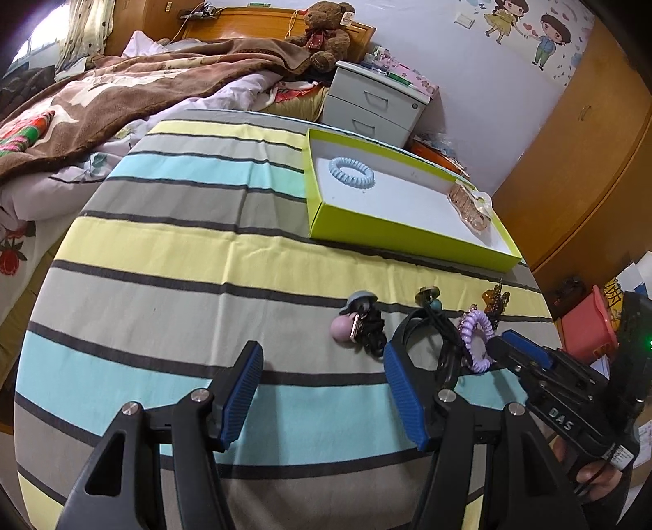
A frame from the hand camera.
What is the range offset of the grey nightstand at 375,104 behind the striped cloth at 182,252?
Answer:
71.7 cm
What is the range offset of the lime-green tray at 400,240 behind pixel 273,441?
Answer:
10.3 cm
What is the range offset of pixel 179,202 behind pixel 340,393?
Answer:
4.8 cm
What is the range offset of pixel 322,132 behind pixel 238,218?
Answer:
8.2 cm
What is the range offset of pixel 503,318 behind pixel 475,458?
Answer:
10.2 cm
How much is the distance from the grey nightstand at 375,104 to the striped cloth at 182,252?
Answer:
101.0 cm
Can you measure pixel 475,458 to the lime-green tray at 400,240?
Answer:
18.7 cm
